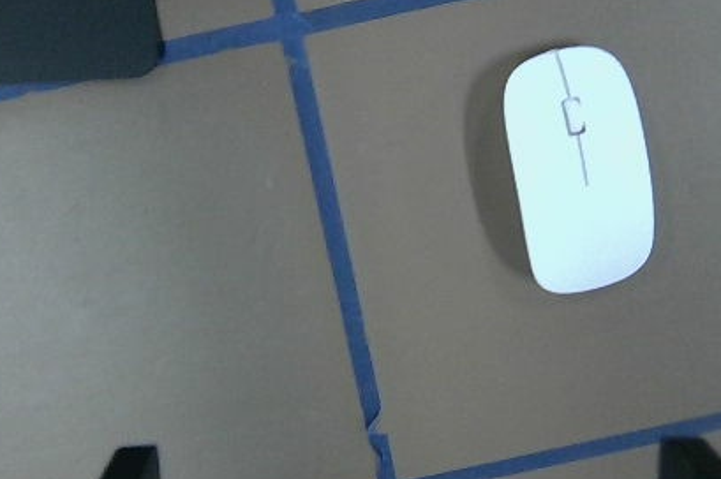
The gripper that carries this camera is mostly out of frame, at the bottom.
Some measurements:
how to center the jaws on the mouse at 573,118? left or right, up or down, how much
No need to be exact. Don't use digits. -> Eighty-five millimetres right and sixty millimetres up.
In the approach direction, what's the distance between the fingertips and the mouse at 573,118? No need to be exact. Don't use digits. -> One hundred ninety-four millimetres.
